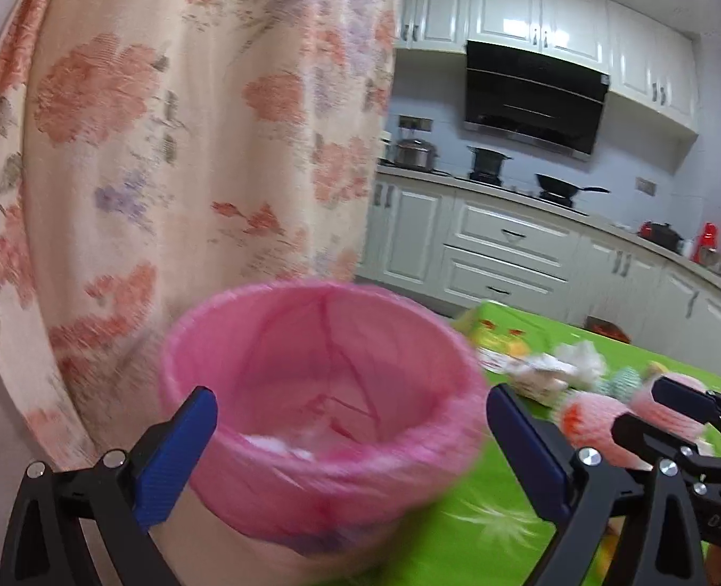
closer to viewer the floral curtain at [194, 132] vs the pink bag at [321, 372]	the floral curtain
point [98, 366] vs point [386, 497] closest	point [386, 497]
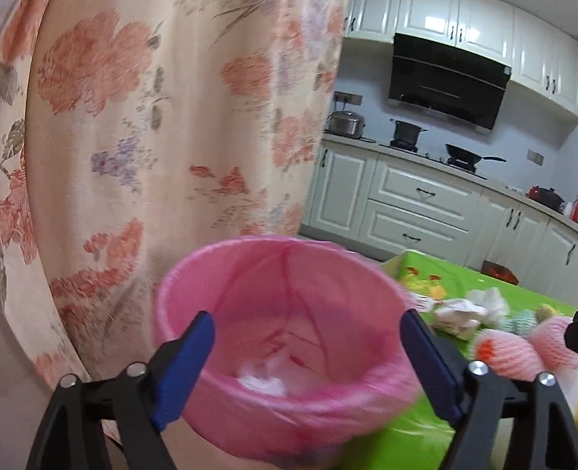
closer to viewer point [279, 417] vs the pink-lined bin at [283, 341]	point [279, 417]
